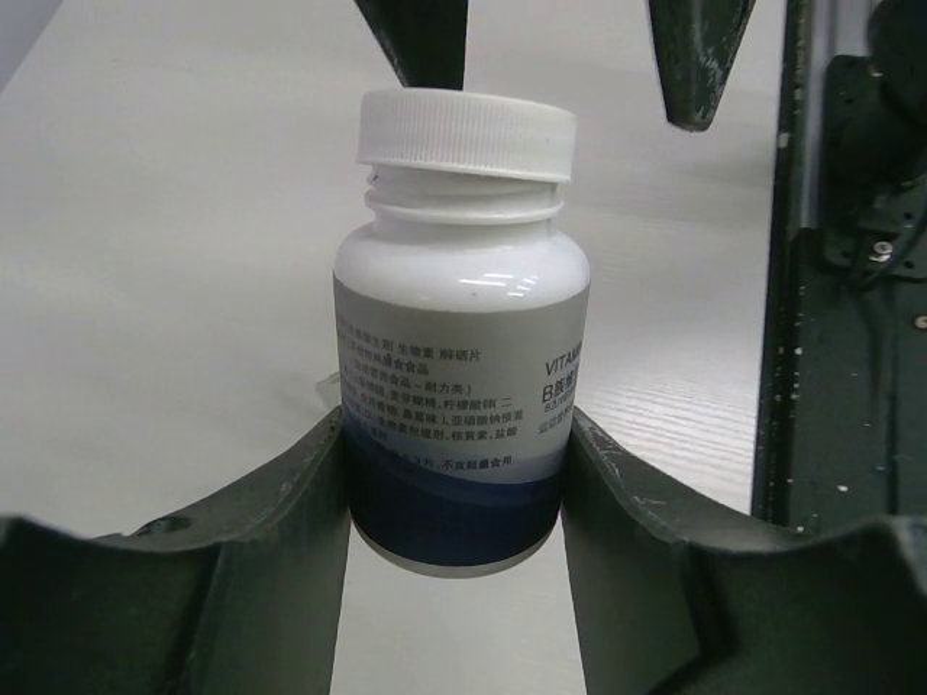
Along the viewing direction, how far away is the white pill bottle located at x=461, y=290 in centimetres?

~9.2 cm

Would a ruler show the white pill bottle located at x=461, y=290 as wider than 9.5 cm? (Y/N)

N

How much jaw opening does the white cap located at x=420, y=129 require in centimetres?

~1.1 cm

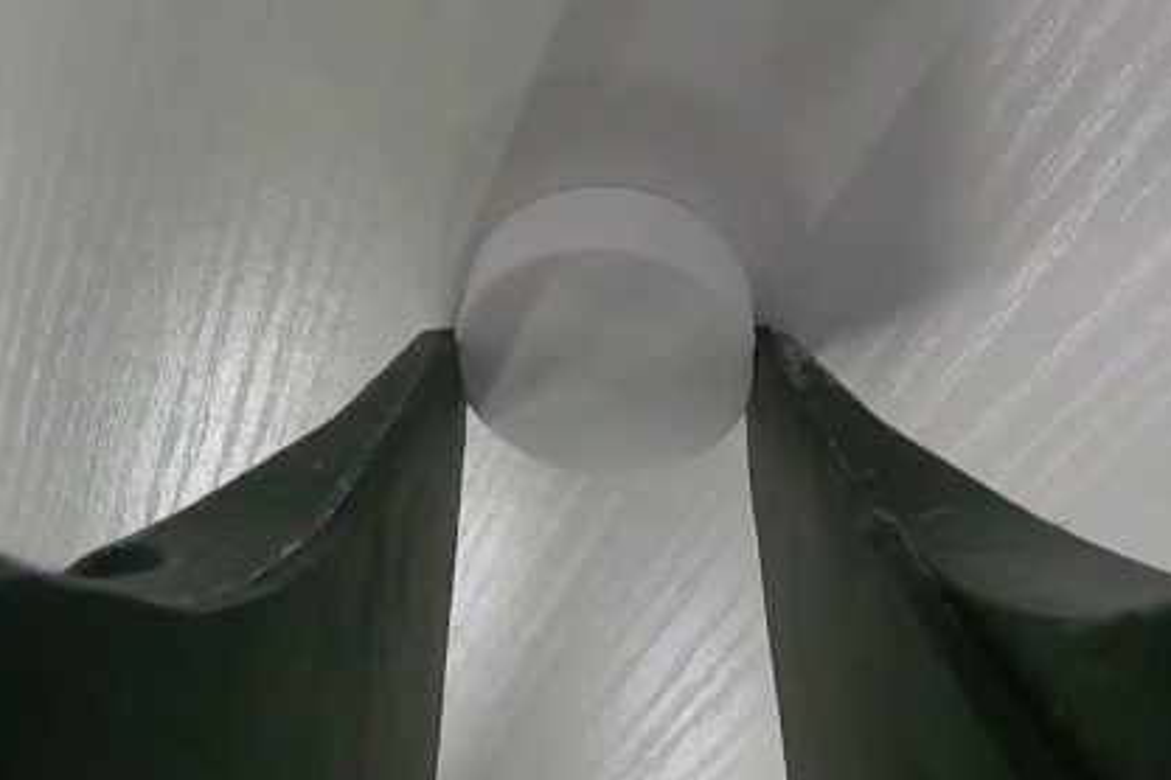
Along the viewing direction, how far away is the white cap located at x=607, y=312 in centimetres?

~13.2 cm

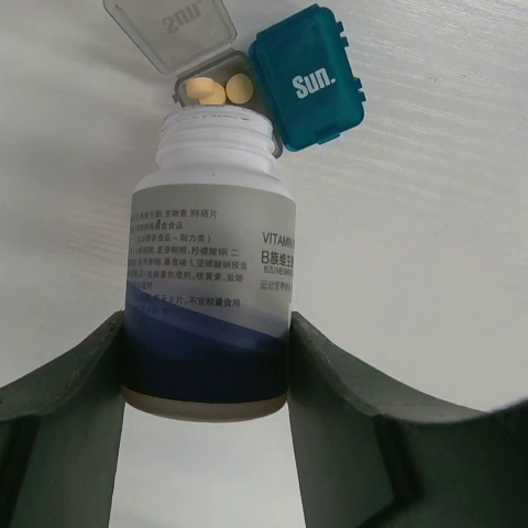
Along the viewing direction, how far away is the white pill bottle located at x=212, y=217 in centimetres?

~11.0 cm

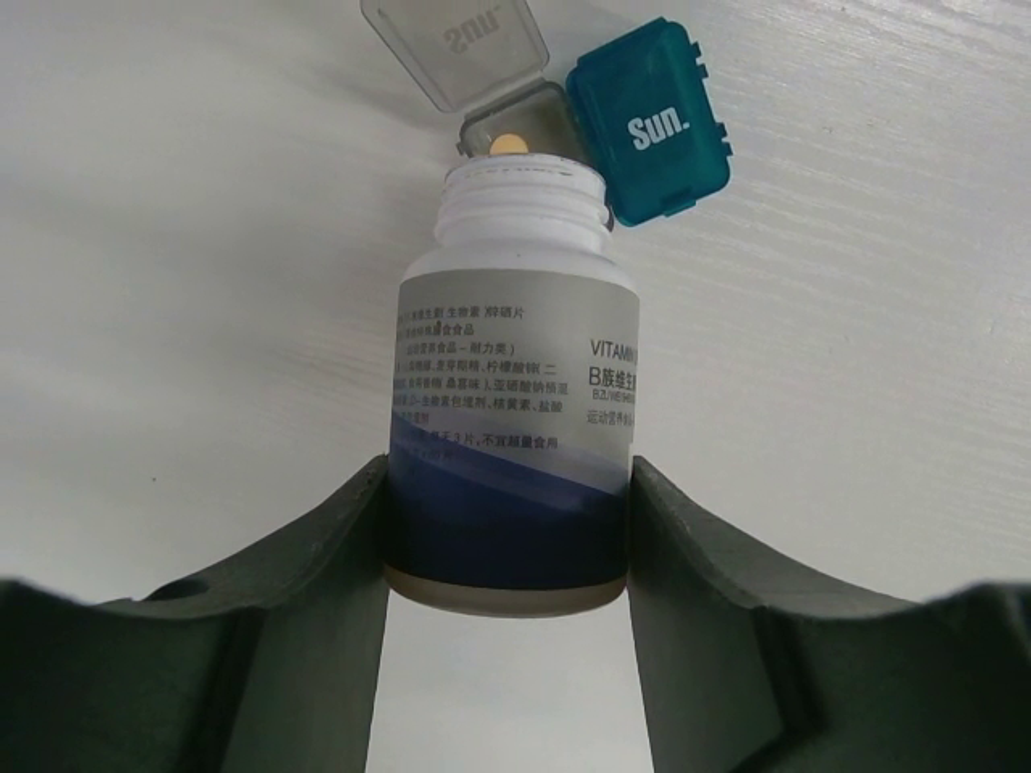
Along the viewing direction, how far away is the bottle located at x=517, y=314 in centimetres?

~11.0 cm

